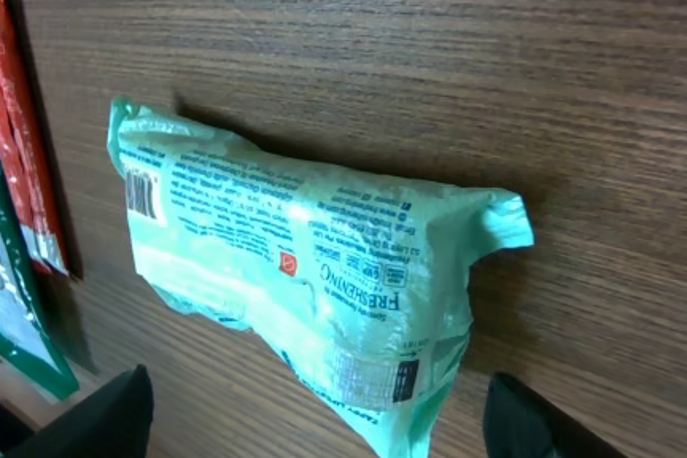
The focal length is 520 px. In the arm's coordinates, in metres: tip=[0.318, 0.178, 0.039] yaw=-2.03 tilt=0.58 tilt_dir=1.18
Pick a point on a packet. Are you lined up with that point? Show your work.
Packet: pixel (317, 253)
Spot straight below the gripper: (361, 344)
Gap right in the image ≈ -0.013 m
Gap up in the image ≈ 0.016 m
Image right, in the arm's axes = (cos(yaw), sin(yaw)) = (cos(-2.03), sin(-2.03)) = (-0.443, -0.896)
Image up, in the arm's axes = (-sin(yaw), cos(yaw)) = (0.896, -0.443)
Move = gap right · image right + gap up · image up = -0.013 · (-0.443, -0.896) + 0.016 · (0.896, -0.443) = (0.020, 0.005) m
Goal = tip + move = (0.318, 0.178) + (0.020, 0.005) = (0.338, 0.183) m
Length of the move = √(0.020² + 0.005²) = 0.021 m
Lined up (within 0.02 m)? 0.021 ≥ 0.02, so no
